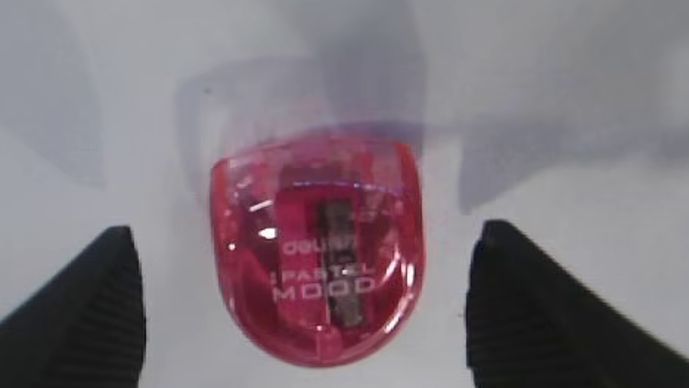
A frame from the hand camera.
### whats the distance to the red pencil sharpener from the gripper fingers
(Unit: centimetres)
0.3 centimetres.

